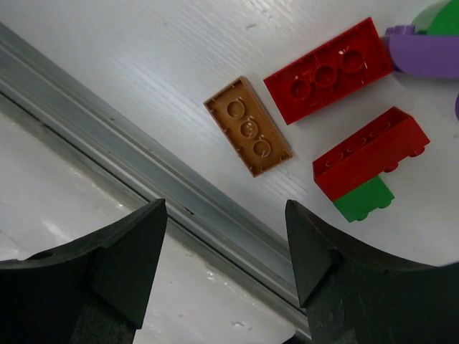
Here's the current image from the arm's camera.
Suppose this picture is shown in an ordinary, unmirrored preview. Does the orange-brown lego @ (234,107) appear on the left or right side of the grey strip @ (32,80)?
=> right
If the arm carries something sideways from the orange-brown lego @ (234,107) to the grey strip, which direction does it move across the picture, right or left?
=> left
